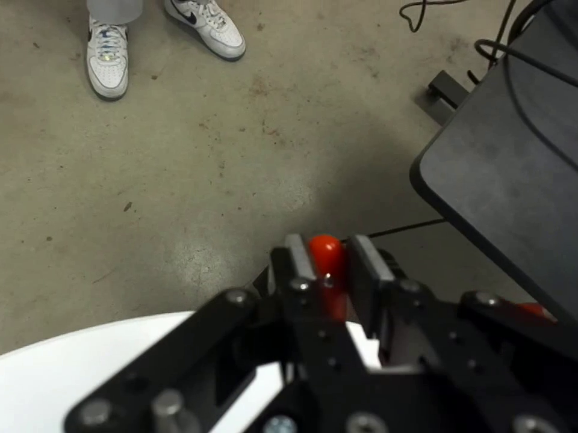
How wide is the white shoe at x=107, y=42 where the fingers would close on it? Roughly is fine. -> 4 inches.
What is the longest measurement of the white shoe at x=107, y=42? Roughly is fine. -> 8 inches.
